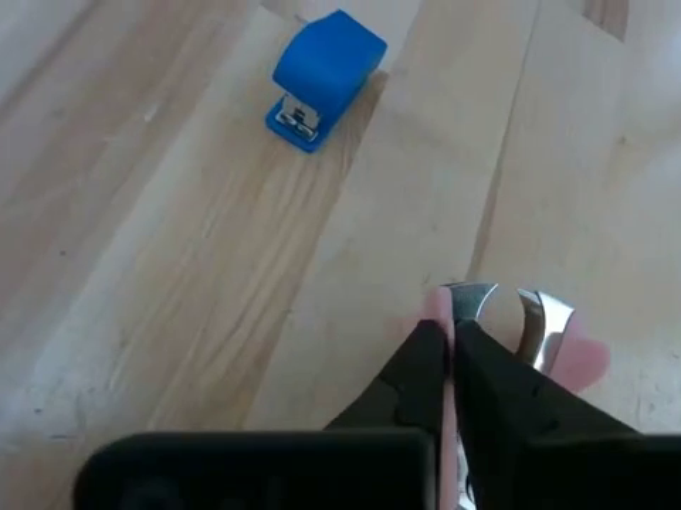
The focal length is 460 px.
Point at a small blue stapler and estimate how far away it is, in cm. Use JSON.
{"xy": [324, 78], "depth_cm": 11.2}
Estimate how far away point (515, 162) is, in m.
0.156
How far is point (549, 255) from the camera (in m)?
0.150
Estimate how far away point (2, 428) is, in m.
0.088
